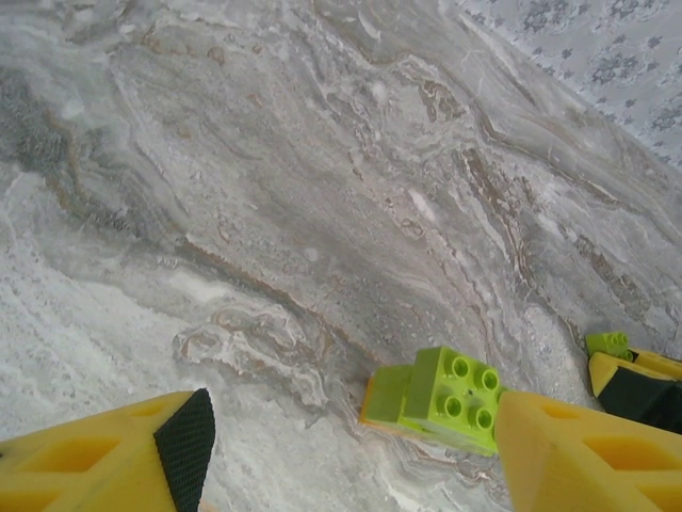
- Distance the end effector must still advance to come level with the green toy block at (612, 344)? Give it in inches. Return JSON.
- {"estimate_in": 9.7}
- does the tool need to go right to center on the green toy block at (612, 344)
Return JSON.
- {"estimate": true}
